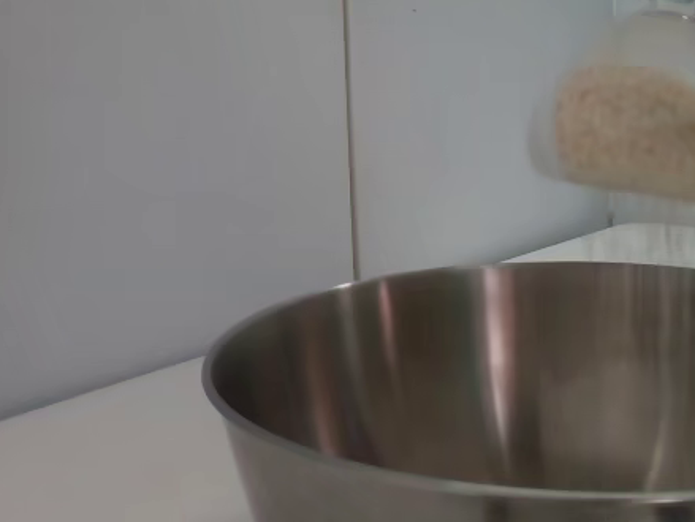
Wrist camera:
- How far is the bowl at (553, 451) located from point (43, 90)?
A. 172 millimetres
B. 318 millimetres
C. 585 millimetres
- B.
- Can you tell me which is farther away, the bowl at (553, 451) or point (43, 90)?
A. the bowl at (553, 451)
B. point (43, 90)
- B.
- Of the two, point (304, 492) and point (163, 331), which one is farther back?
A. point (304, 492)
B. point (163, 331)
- B.
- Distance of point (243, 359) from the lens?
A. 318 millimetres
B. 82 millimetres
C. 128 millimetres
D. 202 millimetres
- A.
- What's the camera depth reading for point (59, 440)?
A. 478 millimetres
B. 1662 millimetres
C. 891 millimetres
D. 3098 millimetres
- A.
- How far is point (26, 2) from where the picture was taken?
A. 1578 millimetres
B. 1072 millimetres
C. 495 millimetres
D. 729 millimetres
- C.
